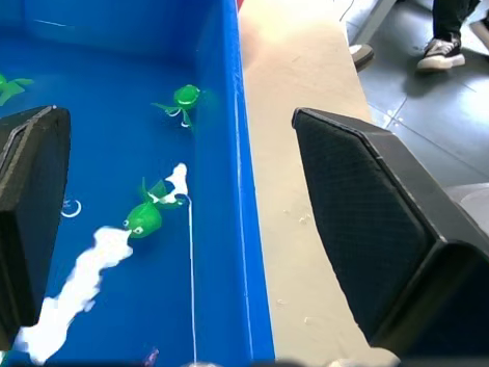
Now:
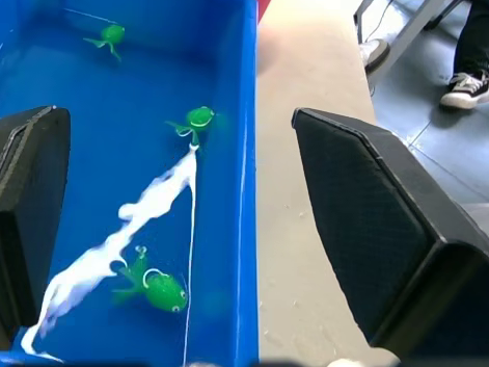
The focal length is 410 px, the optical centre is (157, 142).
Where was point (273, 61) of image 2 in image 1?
[255, 54]
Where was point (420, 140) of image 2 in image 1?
[402, 113]
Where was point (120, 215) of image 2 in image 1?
moved
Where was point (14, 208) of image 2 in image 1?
on the gripper
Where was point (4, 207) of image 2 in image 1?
on the gripper
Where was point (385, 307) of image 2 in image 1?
on the gripper
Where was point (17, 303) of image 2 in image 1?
on the gripper
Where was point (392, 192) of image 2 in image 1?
on the gripper
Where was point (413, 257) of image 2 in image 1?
on the gripper
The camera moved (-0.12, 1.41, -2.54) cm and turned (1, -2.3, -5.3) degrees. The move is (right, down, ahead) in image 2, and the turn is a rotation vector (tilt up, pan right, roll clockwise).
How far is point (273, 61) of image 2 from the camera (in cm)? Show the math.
Match in image 1: (255, 54)
Lens distortion: small
With the camera's turn undone = (255, 54) rotated by (-1, 2.3, 5.3) degrees = (280, 71)
Disparity in y = 71 − 61 = 10 px
Pixels from centre = 71 − 142 = -71 px
Depth = (focal length × move down − pixels from centre × move ahead) / disparity = (410 × 1.41 − (-71) × (-2.54)) / 10 = (578.1 − 180.34) / 10 = 397.76 / 10 = 39.8 cm
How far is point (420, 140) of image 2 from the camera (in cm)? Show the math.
Match in image 1: (402, 113)
Lens distortion: small
With the camera's turn undone = (402, 113) rotated by (-1, 2.3, 5.3) degrees = (426, 144)
Disparity in x = 426 − 420 = 6 px, too small to triangulate
Depth ≈ 139.2 cm
